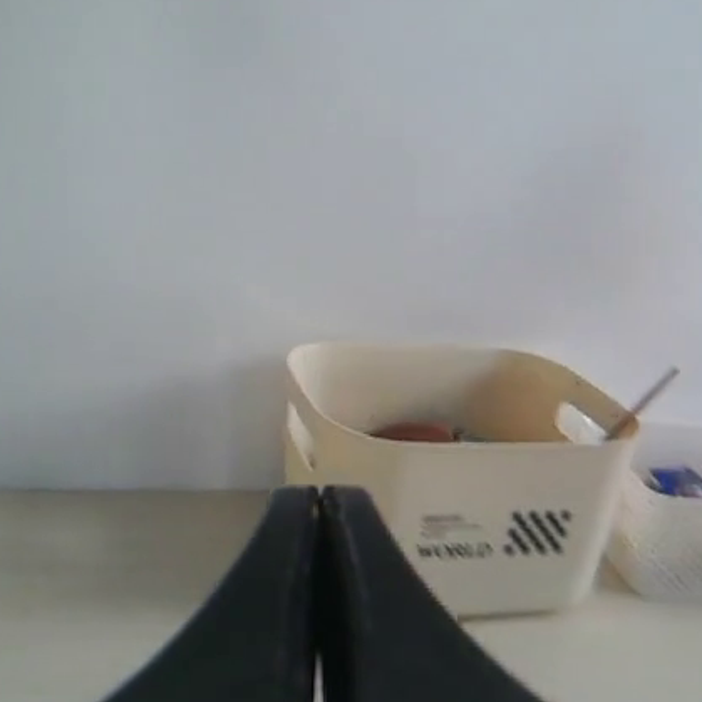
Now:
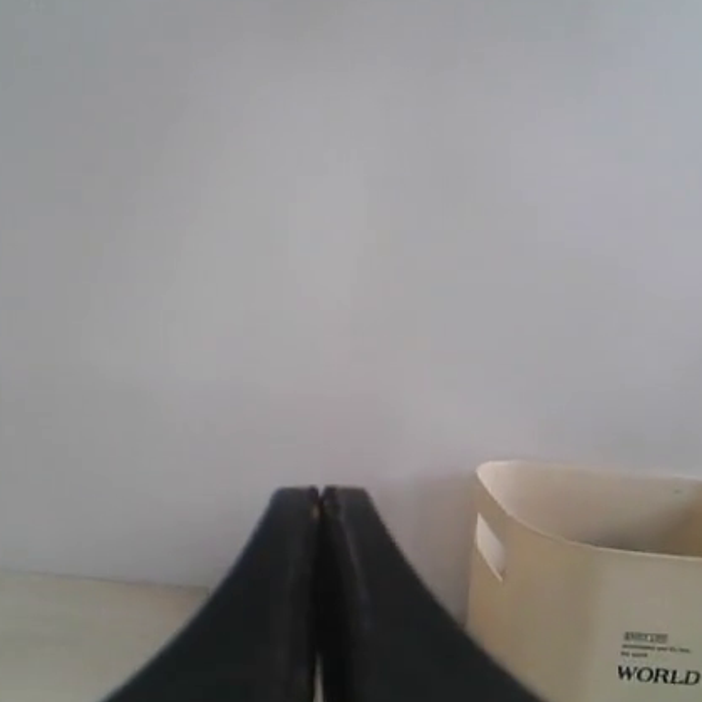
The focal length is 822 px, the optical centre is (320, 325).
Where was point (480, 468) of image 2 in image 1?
[290, 356]
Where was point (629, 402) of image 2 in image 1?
[436, 281]
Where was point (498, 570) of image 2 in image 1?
[309, 461]
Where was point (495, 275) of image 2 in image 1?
[302, 155]
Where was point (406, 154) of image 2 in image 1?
[198, 18]
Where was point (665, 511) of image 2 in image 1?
[468, 382]
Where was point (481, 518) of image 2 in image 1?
[292, 406]
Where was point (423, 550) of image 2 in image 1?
[238, 435]
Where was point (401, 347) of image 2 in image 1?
[205, 235]
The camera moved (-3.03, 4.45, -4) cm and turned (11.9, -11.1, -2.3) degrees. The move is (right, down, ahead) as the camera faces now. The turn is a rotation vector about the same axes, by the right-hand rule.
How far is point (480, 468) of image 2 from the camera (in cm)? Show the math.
In image 1: (290, 356)
Lens distortion: small
Corrected for the turn = (290, 356) rotated by (-11.9, 11.1, 2.3) degrees = (448, 535)
Disparity in y = 535 - 468 = 67 px
Pixels from centre = 535 - 325 = 210 px
Depth = (focal length * move down - pixels from centre * move ahead) / disparity = (822 * 4.45 - 210 * (-4)) / 67 = (3657.9 - (-840)) / 67 = 4497.9 / 67 = 67.1 cm
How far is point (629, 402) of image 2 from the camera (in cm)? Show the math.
In image 1: (436, 281)
Lens distortion: small
Corrected for the turn = (436, 281) rotated by (-11.9, 11.1, 2.3) degrees = (606, 464)
Disparity in y = 464 - 402 = 62 px
Pixels from centre = 464 - 325 = 139 px
Depth = (focal length * move down - pixels from centre * move ahead) / disparity = (822 * 4.45 - 139 * (-4)) / 62 = (3657.9 - (-556)) / 62 = 4213.9 / 62 = 68.0 cm
